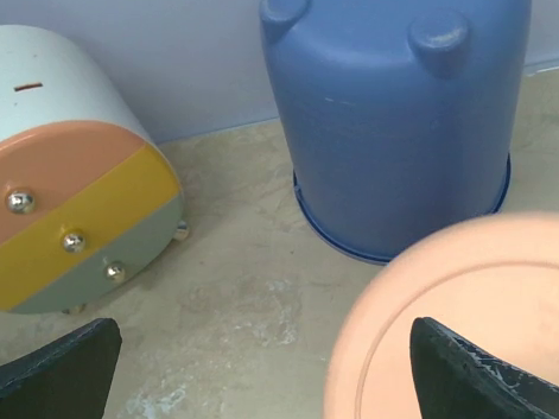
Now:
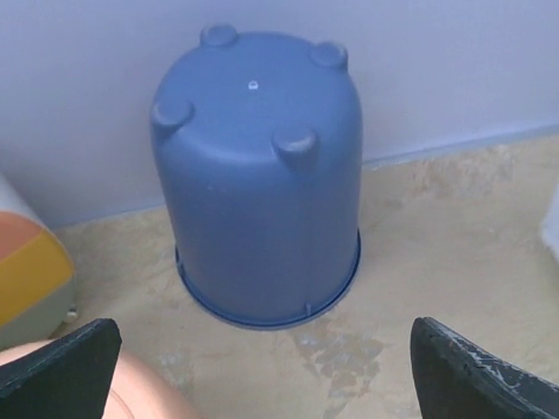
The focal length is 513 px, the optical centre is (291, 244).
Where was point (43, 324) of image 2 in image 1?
[152, 241]
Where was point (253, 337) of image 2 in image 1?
[369, 269]
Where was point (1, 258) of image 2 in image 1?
[105, 171]
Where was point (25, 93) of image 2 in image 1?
out of view
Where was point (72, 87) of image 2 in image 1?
out of view
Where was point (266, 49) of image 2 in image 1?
out of view
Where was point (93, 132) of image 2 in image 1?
[202, 35]
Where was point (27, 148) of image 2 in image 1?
[138, 55]
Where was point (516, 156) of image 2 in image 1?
out of view
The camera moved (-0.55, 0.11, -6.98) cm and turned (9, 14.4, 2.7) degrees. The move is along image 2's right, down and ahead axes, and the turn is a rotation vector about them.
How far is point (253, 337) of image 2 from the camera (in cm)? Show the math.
In image 1: (369, 269)
Lens distortion: small
With the camera's turn undone = (369, 269) rotated by (-9, -14.4, -2.7) degrees = (242, 350)
Parallax in y = 350 - 337 = 13 px
Pixels from centre = 350 - 244 = 106 px
Depth = (focal length × move down - pixels from centre × move ahead) / parallax = (513 × 0.11 - 106 × (-6.98)) / 13 = (56.43 - (-739.88)) / 13 = 796.31 / 13 = 61.3 cm
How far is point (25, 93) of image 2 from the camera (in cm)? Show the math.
In image 1: out of view, so can't triangulate
Depth ≈ 55.0 cm
